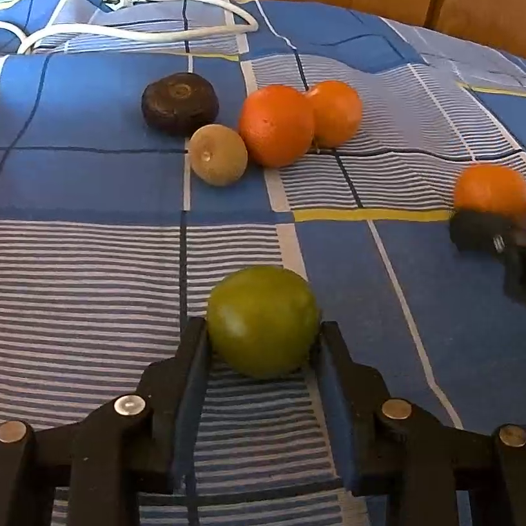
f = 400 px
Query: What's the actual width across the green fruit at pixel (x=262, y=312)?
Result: 31 mm.
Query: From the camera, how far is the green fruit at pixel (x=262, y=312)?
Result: 101 mm.
